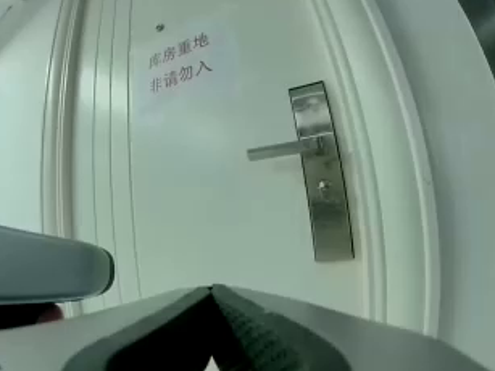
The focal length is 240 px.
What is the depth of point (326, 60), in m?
0.427
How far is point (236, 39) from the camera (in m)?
0.527
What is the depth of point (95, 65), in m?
0.767
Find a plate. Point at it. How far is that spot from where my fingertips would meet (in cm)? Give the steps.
Where the fingertips would meet: pixel (198, 285), depth ≈ 10.7 cm
Plate: pixel (321, 171), depth ≈ 41.0 cm
Ahead = object depth - fingertip depth = 41.0 - 10.7 = 30.3 cm
Right of the fingertips ≈ 19.9 cm
Down from the fingertips ≈ -5.0 cm
Total distance = sqrt(ahead^2 + right^2 + down^2) = sqrt(30.3^2 + 19.9^2 + (-5.0)^2) = 36.6 cm
